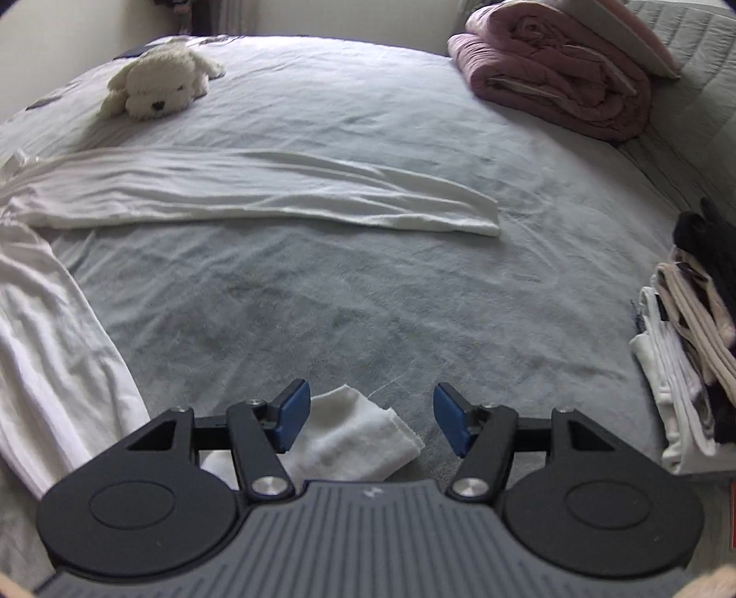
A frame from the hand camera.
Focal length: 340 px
The spot at (x=336, y=495) lies at roughly 5.4 centimetres from the camera.
The direct distance between the spot at (x=105, y=367) and the spot at (x=199, y=327) works out to 6.8 centimetres.
Behind the spot at (x=105, y=367), at a greater camera distance, sits the spot at (x=423, y=220), by 12.8 centimetres.
